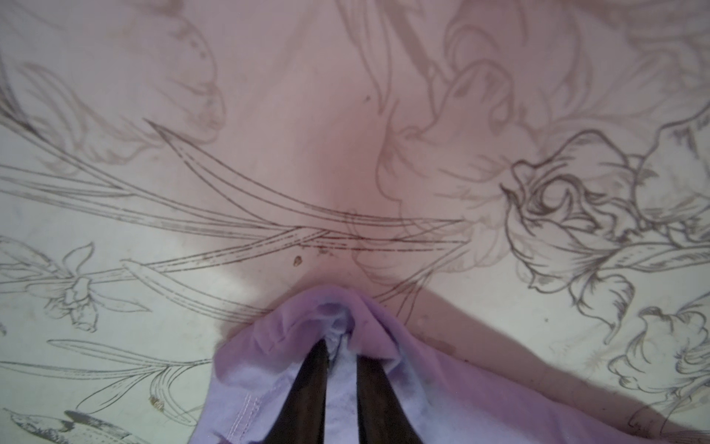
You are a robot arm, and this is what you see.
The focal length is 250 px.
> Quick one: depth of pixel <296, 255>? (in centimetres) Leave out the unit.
7.9
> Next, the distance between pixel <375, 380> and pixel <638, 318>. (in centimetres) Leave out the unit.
10.6
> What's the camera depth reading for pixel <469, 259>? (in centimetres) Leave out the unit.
8.2
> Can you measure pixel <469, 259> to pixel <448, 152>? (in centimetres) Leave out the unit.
3.5
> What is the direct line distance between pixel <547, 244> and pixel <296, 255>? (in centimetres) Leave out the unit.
8.1
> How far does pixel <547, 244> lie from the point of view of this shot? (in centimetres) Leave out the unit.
8.0
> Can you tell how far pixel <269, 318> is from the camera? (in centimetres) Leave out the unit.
8.7
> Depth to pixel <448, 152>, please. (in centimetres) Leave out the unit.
6.6
